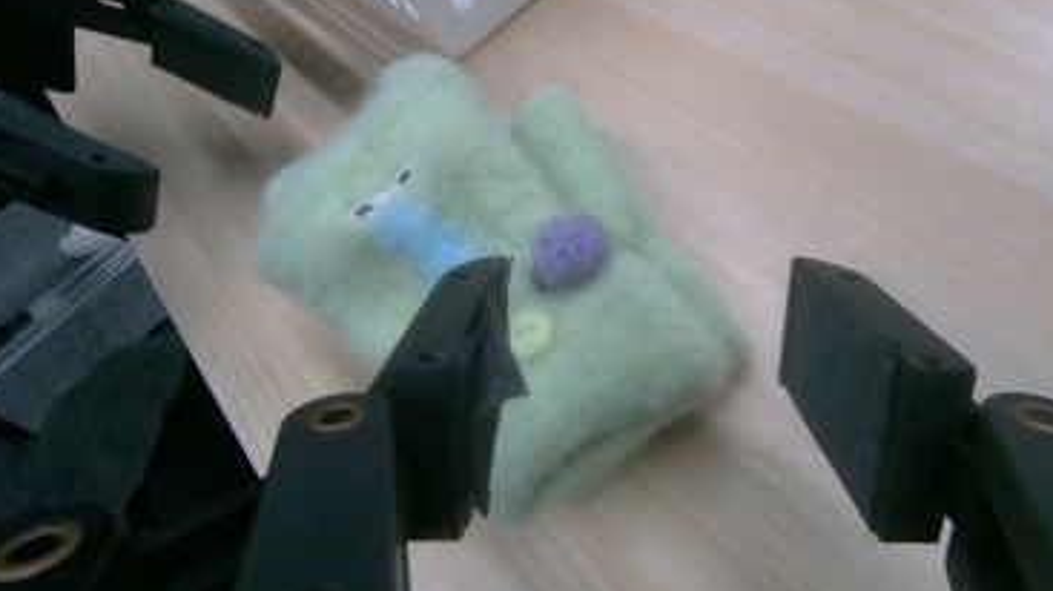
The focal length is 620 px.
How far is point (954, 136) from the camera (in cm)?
16.6
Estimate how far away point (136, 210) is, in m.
0.155
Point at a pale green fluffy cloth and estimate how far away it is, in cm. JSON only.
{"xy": [437, 185], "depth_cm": 14.6}
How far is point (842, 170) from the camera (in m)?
0.170
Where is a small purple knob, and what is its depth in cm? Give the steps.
Pixel: (572, 239)
Edges: (532, 252), (606, 252)
Apparent size = 606 - 532 = 74 px
Actual size ~ 1.7 cm
Distance from the camera = focal length * actual size / apparent size = 620 * 1.7 / 74 = 14.2 cm
